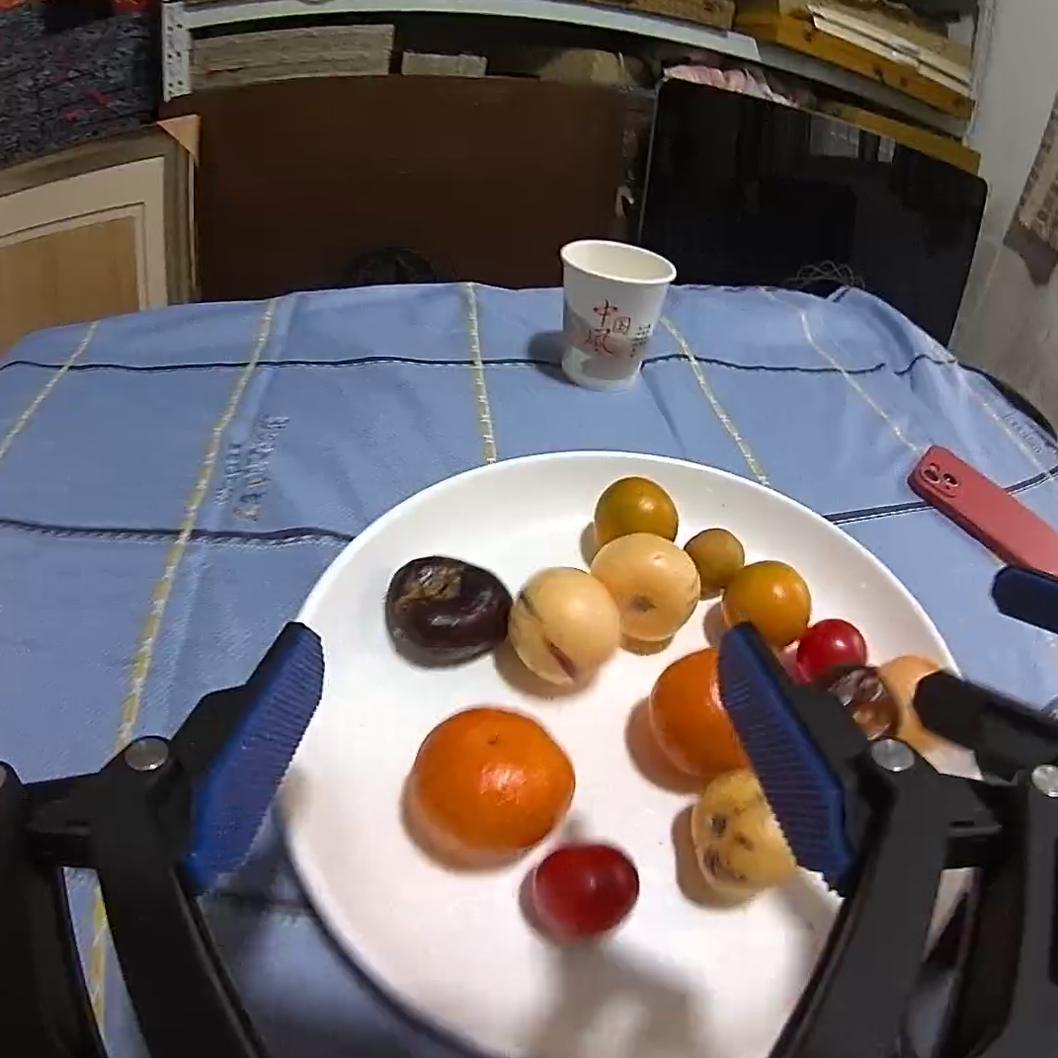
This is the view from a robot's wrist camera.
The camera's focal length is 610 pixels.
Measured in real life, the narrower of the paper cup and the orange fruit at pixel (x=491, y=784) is the orange fruit.
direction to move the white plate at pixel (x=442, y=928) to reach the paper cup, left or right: right
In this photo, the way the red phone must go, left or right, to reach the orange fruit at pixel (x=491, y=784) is left.
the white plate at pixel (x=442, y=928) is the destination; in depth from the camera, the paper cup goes closer
